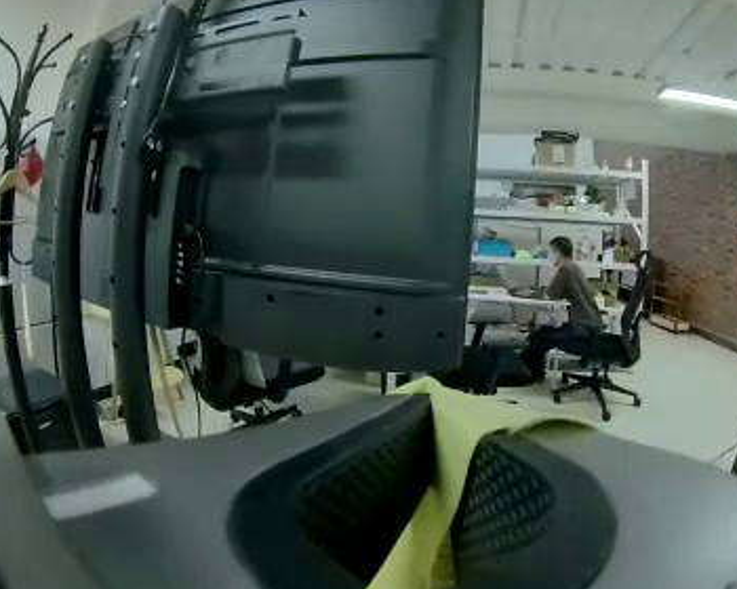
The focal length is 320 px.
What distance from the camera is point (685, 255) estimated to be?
2.929m

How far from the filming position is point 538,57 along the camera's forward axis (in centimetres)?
207.2

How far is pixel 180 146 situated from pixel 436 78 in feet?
1.376

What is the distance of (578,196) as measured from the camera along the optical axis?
2400mm

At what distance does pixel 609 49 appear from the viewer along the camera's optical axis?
1.645 m

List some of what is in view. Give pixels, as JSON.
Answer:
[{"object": "cloth", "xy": [417, 558]}]

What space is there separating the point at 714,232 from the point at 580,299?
9.159 feet

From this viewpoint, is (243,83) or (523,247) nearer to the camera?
(243,83)

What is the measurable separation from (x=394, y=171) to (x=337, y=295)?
0.578 feet

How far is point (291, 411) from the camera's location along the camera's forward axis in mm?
1911

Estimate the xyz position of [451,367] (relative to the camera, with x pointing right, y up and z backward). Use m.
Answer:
(0.108, -0.099, -0.415)

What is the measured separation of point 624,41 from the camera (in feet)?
4.855

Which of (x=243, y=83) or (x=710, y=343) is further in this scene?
(x=710, y=343)

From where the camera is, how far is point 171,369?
1.954 meters

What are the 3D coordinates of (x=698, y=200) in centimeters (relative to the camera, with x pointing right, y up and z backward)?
(413.4, 104.3, -258.1)

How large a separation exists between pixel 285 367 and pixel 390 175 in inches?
48.01

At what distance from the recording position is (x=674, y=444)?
1326 millimetres

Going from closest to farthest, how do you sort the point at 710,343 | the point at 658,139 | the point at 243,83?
the point at 243,83
the point at 658,139
the point at 710,343
